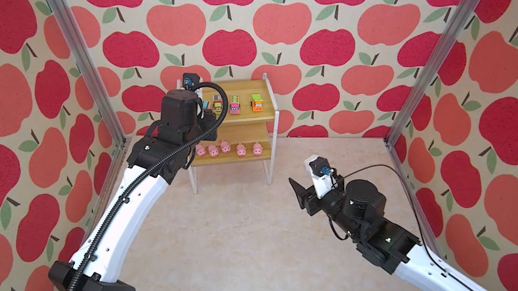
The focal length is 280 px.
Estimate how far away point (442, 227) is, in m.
0.953
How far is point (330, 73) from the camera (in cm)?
104.1
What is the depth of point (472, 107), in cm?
83.9
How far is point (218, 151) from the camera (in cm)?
95.4
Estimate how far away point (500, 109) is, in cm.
74.2
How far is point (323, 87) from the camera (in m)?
1.087
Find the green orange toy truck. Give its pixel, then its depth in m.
(256, 104), 0.834 m
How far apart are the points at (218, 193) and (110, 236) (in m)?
0.644
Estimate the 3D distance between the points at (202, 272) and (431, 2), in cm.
106.9
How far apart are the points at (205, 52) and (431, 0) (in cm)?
71.4
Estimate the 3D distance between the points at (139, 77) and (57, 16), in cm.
29.1
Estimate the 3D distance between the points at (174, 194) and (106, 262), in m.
0.643
